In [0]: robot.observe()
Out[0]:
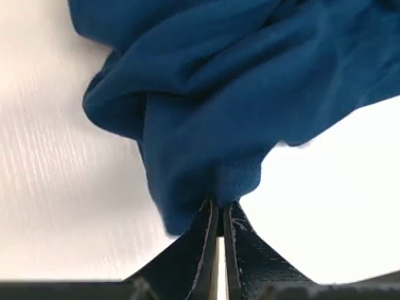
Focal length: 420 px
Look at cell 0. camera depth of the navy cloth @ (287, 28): 7 in
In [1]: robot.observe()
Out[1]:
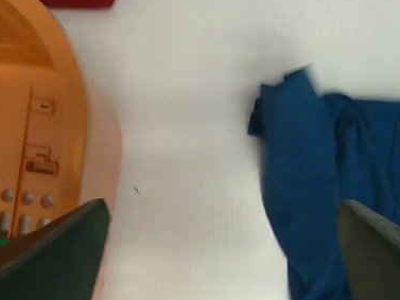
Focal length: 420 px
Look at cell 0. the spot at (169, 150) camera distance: 6 in
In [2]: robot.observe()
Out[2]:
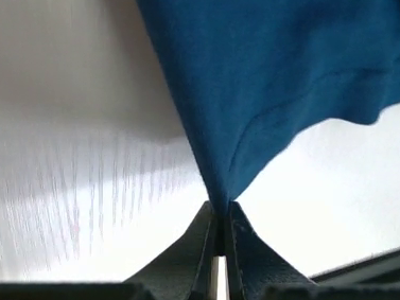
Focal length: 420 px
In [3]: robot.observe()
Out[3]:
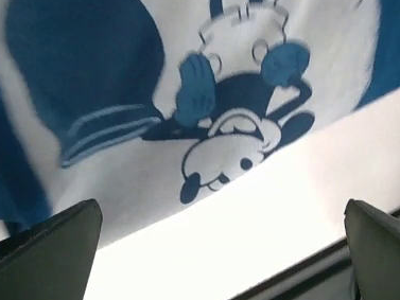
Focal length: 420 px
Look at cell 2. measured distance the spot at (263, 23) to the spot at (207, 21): 1 in
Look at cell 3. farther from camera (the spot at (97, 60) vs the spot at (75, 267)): the spot at (97, 60)
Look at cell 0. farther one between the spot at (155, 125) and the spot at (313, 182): the spot at (313, 182)
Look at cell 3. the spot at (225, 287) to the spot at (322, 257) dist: 4 in
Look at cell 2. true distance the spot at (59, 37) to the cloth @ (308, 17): 3 in
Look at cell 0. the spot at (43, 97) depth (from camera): 9 in
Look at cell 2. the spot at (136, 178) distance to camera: 6 in
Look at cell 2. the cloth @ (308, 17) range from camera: 6 in
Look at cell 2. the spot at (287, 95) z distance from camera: 6 in
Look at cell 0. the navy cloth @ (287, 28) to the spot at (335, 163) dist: 4 in
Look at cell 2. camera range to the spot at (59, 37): 5 in
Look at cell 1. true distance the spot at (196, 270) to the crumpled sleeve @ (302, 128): 6 in
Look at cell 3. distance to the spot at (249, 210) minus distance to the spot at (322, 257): -3 in
